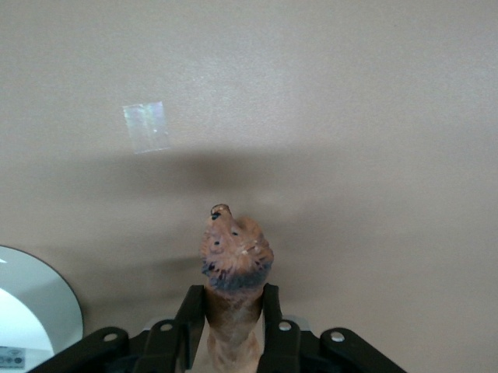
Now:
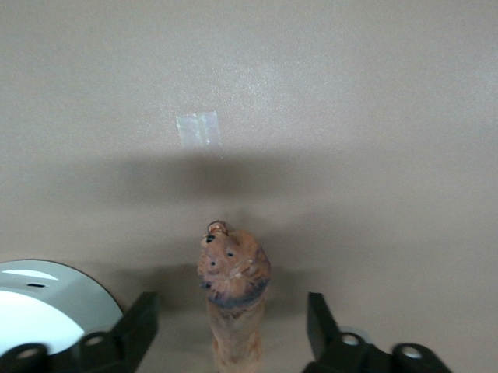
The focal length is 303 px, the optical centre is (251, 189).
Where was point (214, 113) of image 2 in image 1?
[160, 103]
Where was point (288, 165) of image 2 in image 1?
[232, 154]
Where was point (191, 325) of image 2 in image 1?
[142, 306]
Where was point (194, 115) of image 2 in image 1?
[140, 105]
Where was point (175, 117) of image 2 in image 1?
[122, 107]
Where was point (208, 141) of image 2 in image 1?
[155, 131]
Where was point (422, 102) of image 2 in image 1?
[358, 96]
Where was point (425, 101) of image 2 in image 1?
[361, 95]
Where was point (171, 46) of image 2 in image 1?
[117, 38]
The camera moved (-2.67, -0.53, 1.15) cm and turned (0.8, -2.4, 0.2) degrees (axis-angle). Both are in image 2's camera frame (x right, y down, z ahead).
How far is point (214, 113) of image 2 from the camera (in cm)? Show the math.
In image 1: (160, 103)
Lens distortion: small
Without the rotation = (160, 103) rotated by (-0.8, 2.4, -0.2) degrees = (174, 109)
Disparity in x = 174 - 214 = -40 px
Pixels from centre = 174 - 251 = -77 px
Depth = (focal length * move right - pixels from centre * move ahead) / disparity = (303 * (-2.67) - (-77) * 1.15) / (-40) = (-809.01 - (-88.55)) / (-40) = -720.46 / (-40) = 18.0 cm
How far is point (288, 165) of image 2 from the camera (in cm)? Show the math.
In image 1: (232, 154)
Lens distortion: small
Without the rotation = (232, 154) rotated by (-0.8, 2.4, -0.2) degrees = (245, 158)
Disparity in x = 245 - 288 = -43 px
Pixels from centre = 245 - 251 = -6 px
Depth = (focal length * move right - pixels from centre * move ahead) / disparity = (303 * (-2.67) - (-6) * 1.15) / (-43) = (-809.01 - (-6.9)) / (-43) = -802.11 / (-43) = 18.7 cm
